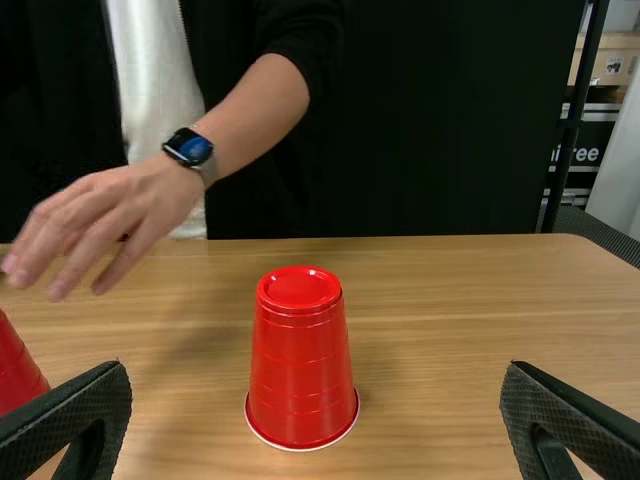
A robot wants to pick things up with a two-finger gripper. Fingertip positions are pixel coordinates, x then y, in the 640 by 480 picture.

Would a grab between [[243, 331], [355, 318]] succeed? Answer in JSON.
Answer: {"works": true}

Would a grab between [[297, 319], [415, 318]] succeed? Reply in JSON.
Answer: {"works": false, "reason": "finger_hits_object"}

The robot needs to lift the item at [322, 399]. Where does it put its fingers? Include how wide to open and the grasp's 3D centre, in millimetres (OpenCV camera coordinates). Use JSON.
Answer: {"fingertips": [[239, 331], [361, 326]], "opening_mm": 89, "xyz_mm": [-9, 64, 282]}

